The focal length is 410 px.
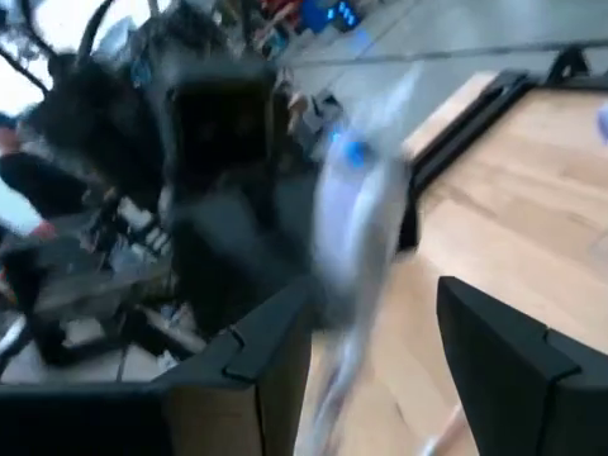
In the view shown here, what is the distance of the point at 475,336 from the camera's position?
0.264ft

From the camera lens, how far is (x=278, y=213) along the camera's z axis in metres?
0.17

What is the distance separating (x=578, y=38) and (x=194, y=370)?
2.81m

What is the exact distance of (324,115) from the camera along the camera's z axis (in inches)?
106.21

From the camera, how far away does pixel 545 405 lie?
0.191 feet

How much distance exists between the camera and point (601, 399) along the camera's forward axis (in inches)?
1.88

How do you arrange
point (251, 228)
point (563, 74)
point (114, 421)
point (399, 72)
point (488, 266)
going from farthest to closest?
1. point (399, 72)
2. point (563, 74)
3. point (488, 266)
4. point (251, 228)
5. point (114, 421)

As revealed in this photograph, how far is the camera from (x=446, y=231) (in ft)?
1.85

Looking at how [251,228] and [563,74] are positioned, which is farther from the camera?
[563,74]

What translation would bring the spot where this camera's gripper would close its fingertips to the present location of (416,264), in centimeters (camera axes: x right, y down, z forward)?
(13.7, 3.3, 45.6)

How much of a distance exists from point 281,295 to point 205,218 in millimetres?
89

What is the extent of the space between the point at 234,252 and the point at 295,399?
89 millimetres

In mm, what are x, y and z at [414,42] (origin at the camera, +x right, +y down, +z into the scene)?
(1083, -1810, 3897)

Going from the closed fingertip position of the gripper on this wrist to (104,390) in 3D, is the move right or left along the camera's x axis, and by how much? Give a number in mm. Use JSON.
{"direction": "left", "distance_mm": 38}

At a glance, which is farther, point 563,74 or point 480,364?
point 563,74

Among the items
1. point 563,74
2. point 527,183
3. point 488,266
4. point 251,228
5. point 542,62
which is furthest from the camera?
point 542,62

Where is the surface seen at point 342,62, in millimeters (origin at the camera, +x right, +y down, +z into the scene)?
(488, -2054, 5058)

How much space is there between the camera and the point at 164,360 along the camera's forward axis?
0.65 meters

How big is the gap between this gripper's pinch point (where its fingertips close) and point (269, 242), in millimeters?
67

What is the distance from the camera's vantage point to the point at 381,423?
432 millimetres

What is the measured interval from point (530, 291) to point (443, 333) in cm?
37.6

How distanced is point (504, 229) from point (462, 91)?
0.42m

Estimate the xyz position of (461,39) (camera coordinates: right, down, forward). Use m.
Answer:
(1.280, -1.527, 3.203)

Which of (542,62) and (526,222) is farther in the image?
(542,62)

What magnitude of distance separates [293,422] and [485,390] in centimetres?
3.8

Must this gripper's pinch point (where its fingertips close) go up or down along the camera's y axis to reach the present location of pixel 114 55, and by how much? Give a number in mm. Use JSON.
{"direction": "up", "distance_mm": 107}

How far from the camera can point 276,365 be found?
0.07 meters
